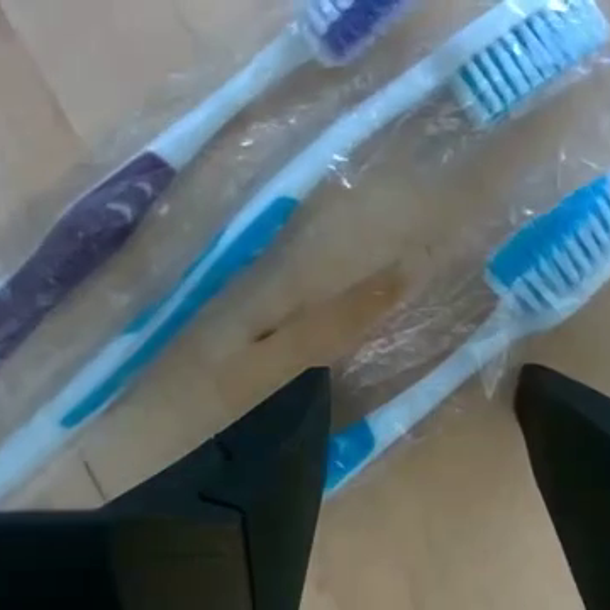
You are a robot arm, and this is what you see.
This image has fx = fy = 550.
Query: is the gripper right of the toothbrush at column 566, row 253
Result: nope
